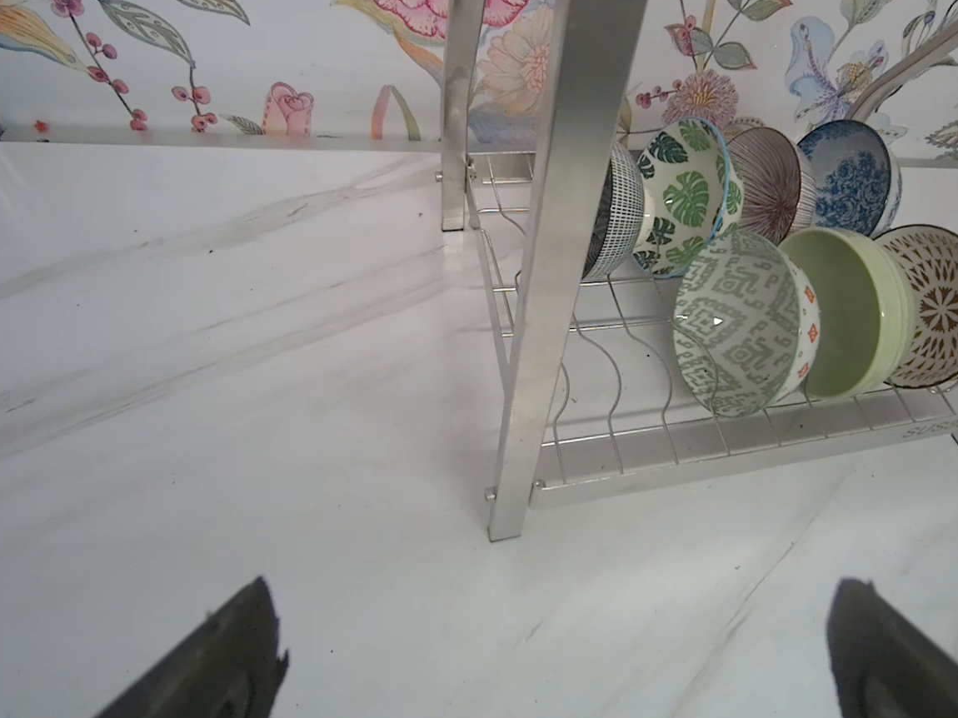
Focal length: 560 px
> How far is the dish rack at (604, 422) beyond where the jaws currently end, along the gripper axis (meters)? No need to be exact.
0.27 meters more.
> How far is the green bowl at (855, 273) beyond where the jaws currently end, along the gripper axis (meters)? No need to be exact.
0.27 meters more.
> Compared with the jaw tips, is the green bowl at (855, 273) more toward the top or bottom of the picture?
The green bowl at (855, 273) is closer to the top edge than the jaw tips.
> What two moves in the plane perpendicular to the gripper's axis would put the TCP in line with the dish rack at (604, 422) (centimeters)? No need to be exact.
Go 4 centimeters right and 18 centimeters down.
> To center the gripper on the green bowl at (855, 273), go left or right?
Right, that's it.
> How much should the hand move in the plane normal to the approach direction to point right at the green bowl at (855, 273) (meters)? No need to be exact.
You'd move 0.20 meters right and 0.06 meters down.
